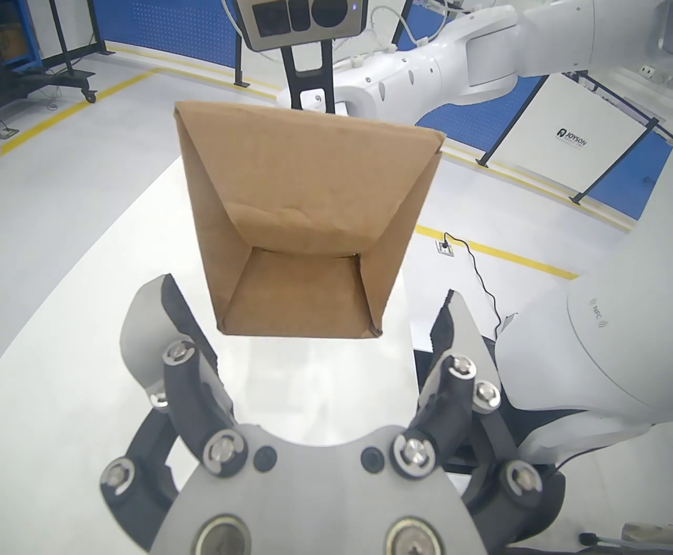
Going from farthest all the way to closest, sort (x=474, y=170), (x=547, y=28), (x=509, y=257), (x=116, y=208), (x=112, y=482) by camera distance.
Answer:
(x=474, y=170)
(x=509, y=257)
(x=116, y=208)
(x=547, y=28)
(x=112, y=482)

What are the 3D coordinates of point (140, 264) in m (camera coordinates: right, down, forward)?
(-0.307, -0.031, 0.416)

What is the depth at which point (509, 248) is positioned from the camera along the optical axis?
6.408ft

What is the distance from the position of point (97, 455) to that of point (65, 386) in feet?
0.314

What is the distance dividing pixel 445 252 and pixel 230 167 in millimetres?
1866

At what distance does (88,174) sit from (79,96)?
113.7cm

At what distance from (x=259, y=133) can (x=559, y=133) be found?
3.951 metres

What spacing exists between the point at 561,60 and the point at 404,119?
23.1 cm

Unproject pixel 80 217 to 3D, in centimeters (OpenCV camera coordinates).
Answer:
(-115.9, -31.0, 114.1)

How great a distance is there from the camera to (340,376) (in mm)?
399

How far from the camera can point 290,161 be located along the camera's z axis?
0.067m

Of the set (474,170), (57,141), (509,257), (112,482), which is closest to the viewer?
(112,482)

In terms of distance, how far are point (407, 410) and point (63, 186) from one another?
1.852 m

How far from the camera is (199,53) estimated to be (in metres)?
2.416

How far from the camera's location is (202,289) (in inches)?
16.53

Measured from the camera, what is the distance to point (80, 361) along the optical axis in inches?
12.05

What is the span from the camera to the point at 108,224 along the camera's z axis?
116.2cm

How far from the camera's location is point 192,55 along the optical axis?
243.0 centimetres

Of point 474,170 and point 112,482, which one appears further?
point 474,170

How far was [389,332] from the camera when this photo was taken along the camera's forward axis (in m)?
0.481

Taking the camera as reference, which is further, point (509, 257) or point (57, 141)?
point (509, 257)

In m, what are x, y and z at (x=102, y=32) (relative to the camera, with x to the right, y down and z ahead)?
(-2.288, -2.609, 2.282)

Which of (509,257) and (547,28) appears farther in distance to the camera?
(509,257)
